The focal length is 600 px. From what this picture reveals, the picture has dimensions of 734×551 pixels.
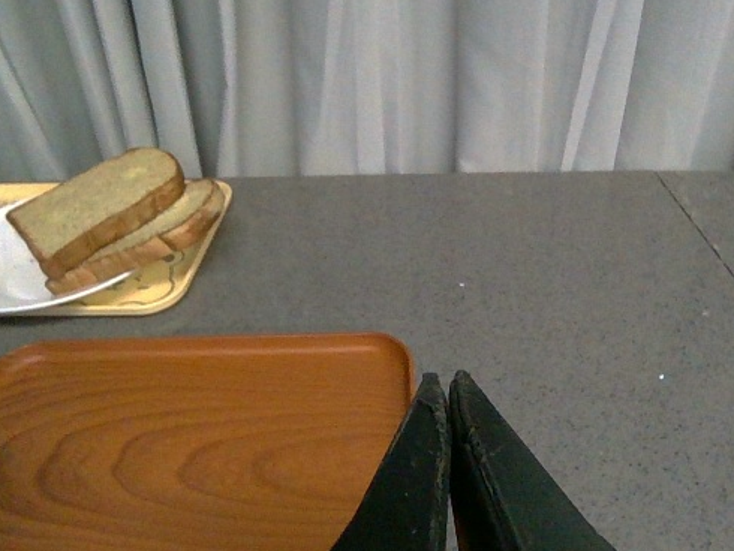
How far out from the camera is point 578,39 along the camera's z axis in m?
0.572

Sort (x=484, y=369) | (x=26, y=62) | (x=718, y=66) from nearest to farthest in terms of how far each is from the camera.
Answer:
(x=484, y=369) < (x=718, y=66) < (x=26, y=62)

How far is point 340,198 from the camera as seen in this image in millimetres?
656

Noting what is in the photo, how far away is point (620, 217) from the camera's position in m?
0.596

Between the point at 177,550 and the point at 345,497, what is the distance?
0.309ft

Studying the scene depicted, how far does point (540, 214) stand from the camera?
1.988 ft

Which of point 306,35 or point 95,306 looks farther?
point 306,35

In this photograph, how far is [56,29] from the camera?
63.1 centimetres

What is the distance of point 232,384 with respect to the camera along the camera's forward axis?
0.430 meters

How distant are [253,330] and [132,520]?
0.167 metres

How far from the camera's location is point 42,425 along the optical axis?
409 mm

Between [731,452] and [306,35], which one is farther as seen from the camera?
[306,35]

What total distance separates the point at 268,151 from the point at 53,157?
25.6 centimetres

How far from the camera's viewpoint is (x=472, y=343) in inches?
17.77

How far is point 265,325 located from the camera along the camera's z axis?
48.3 centimetres

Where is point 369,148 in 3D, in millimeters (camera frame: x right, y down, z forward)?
(3, -143, 672)

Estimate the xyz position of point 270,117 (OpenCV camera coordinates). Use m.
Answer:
(-0.109, -0.179, 0.674)

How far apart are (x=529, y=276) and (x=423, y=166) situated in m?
0.234

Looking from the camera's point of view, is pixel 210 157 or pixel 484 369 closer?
pixel 484 369

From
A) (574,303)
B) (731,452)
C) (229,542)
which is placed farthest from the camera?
(574,303)

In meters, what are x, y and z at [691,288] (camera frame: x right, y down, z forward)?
(0.277, 0.011, 0.495)

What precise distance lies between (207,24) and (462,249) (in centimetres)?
35.1

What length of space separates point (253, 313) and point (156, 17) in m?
0.331
